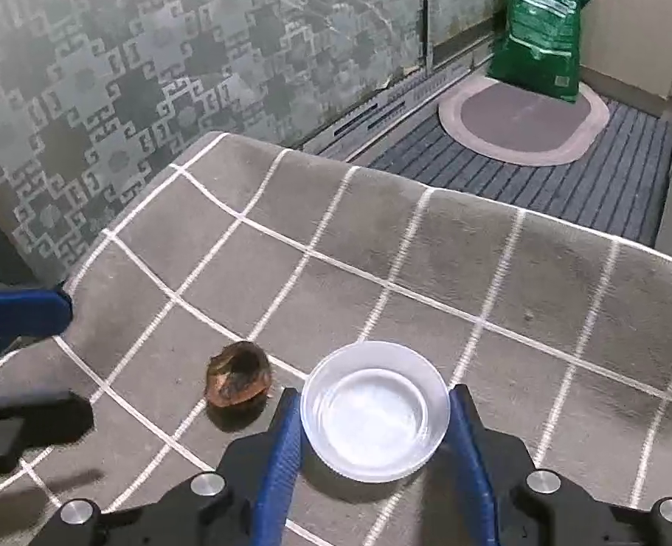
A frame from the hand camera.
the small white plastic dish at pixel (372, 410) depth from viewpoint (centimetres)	12
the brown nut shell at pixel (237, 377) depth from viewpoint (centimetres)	13
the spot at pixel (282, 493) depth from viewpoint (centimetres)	9
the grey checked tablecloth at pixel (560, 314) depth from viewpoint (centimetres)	13
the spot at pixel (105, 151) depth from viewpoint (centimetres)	49
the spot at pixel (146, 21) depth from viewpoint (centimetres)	44
